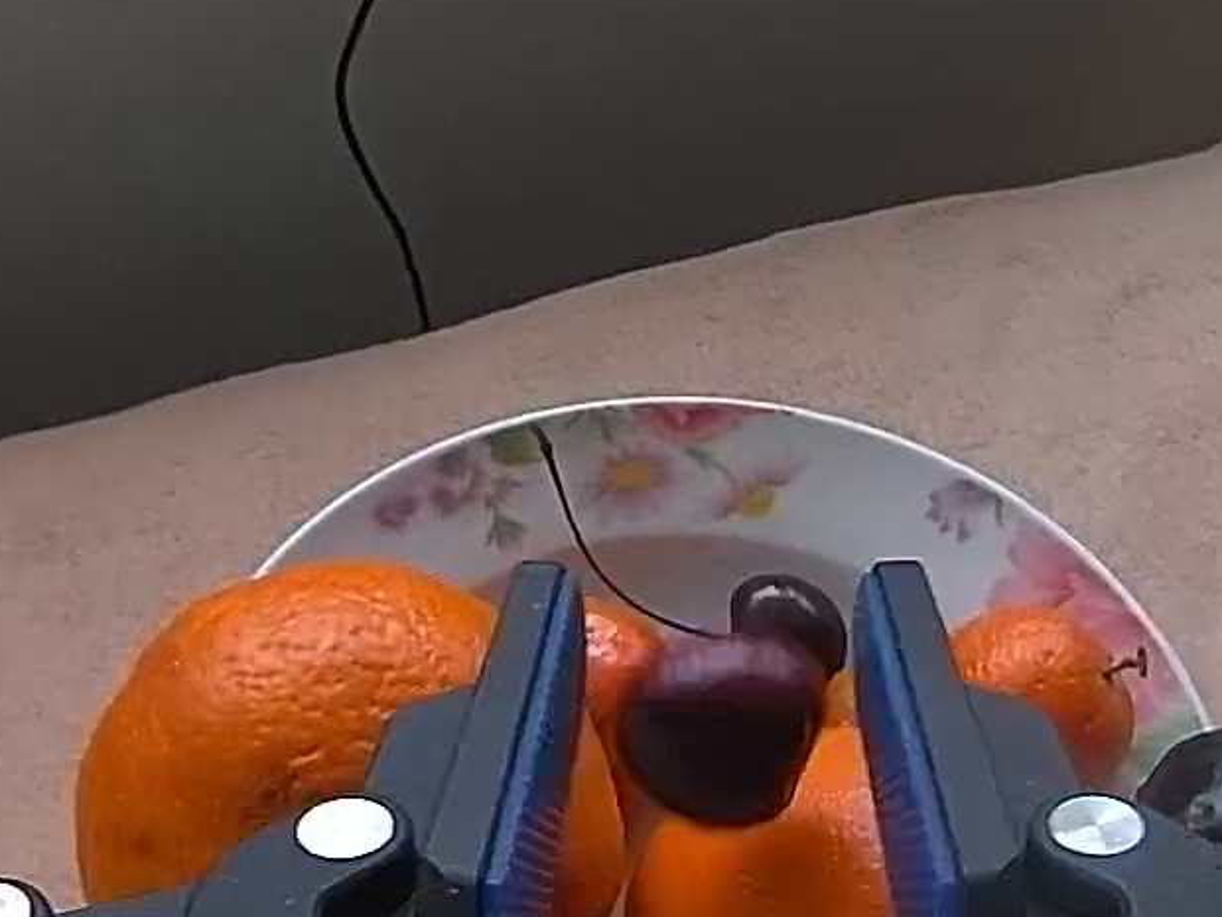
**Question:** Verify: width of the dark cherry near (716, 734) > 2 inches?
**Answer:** no

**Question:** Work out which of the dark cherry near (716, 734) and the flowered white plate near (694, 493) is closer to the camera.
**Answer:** Looks like the dark cherry.

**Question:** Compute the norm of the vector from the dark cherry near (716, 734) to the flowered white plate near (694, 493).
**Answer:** About 124 millimetres, straight-line.

